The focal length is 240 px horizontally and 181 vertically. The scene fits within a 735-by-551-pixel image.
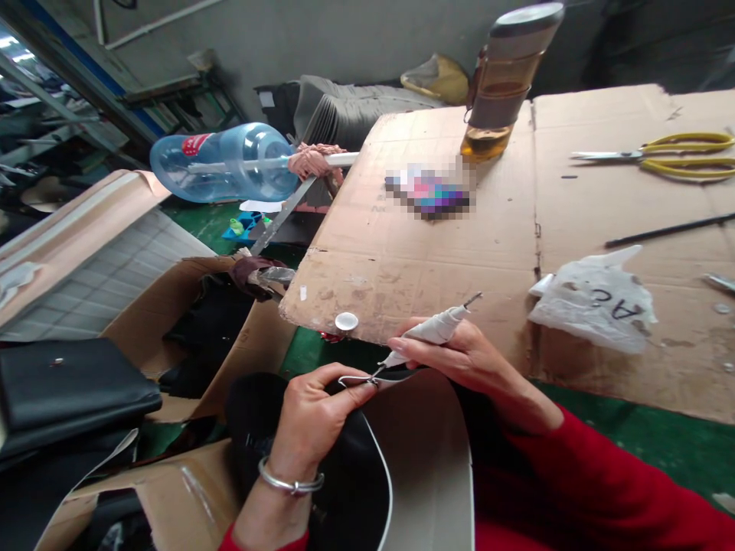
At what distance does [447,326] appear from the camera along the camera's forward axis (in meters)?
0.22

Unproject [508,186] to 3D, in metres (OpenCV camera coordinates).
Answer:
(0.227, -0.194, 0.422)

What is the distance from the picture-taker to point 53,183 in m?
1.02

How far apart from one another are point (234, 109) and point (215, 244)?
1246mm

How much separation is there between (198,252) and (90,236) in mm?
375

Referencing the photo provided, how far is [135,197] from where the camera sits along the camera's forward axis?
853 mm

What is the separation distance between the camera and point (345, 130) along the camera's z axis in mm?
783

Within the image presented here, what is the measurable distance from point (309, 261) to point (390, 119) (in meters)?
0.56

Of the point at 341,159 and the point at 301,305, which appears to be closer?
the point at 301,305

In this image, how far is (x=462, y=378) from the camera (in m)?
0.23

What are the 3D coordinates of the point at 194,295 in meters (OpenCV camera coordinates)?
(-0.762, 0.116, 0.960)

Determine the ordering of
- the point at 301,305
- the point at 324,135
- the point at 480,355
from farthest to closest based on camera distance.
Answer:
the point at 324,135, the point at 301,305, the point at 480,355

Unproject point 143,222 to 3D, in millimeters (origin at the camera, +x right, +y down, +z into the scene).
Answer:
(-875, -271, 823)

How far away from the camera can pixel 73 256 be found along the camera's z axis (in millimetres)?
675

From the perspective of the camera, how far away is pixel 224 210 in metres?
1.68

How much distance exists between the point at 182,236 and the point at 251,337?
773 mm

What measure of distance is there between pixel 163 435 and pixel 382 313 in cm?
117.1

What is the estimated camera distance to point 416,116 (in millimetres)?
593

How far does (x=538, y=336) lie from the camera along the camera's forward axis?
304 millimetres

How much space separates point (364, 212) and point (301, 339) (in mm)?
809

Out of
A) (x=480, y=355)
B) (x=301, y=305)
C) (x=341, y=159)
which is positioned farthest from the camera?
(x=341, y=159)

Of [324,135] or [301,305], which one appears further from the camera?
[324,135]
